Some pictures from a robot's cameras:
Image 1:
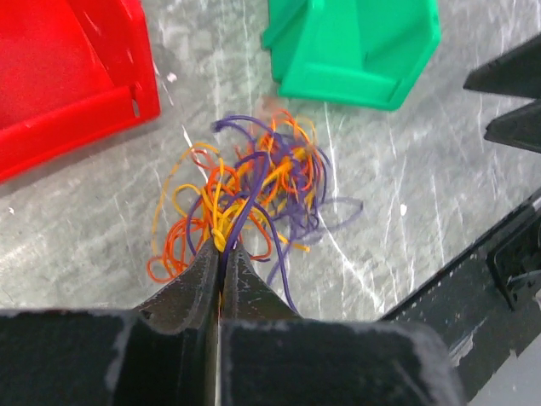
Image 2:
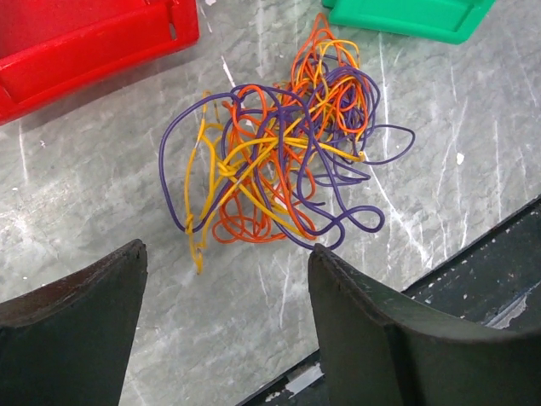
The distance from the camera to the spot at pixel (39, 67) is 166 millimeters.
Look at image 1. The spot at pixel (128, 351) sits 33 millimeters from the camera.
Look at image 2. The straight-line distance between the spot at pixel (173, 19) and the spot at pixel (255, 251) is 151 millimeters.
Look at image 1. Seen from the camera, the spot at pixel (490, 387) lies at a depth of 384 millimeters.
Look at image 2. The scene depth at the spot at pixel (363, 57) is 294 millimeters.
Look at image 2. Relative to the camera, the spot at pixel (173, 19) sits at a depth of 192 millimeters.
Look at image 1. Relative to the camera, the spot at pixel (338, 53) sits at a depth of 351 millimeters.
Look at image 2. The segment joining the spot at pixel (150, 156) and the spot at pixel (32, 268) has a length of 94 millimeters.
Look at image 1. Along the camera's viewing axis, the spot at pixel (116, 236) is 238 millimeters out.
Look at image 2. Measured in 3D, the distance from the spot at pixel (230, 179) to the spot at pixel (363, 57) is 152 millimeters.
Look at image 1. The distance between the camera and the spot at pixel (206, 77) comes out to 284 millimeters.
